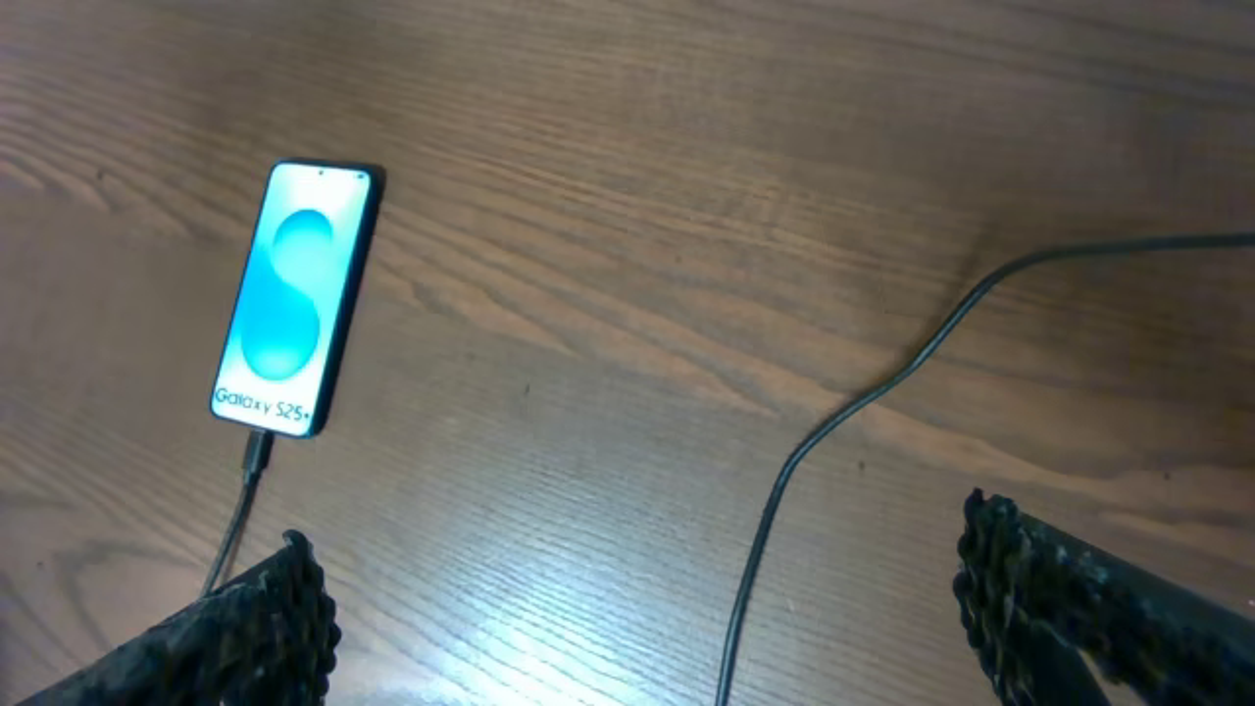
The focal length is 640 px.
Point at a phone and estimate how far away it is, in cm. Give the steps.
Location: (324, 195)
Edges: (262, 428), (332, 163)
Apparent size = √((332 - 262)² + (428 - 163)²) = 274 px
True size ≈ 15.7 cm
Depth = focal length × true size / apparent size = 640 × 15.7 / 274 = 36.7 cm
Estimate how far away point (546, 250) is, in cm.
34.1
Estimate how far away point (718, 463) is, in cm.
30.5
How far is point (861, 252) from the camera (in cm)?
30.4
